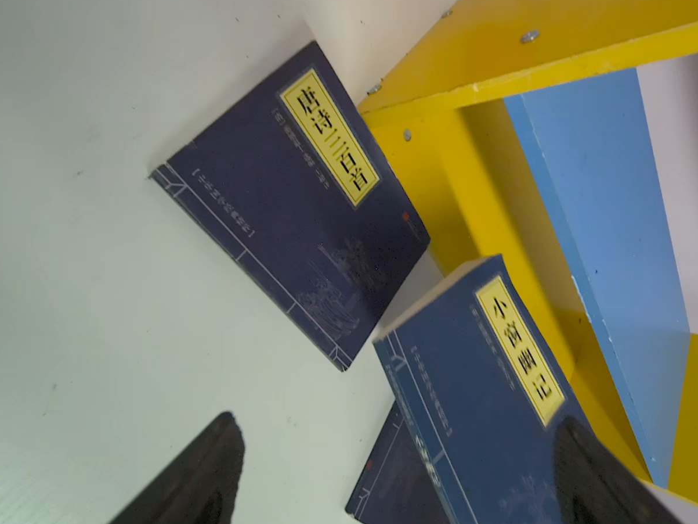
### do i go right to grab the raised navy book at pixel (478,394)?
Yes

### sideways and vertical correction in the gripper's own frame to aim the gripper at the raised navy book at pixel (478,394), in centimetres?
Shift 4.6 centimetres right and 9.5 centimetres down.

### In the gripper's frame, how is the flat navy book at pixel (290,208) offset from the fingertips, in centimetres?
Move 7.4 centimetres left, 3.5 centimetres down and 18.1 centimetres forward.

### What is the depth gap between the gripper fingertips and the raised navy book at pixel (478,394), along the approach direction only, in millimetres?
About 87 millimetres.

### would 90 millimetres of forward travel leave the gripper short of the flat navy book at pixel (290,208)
Yes

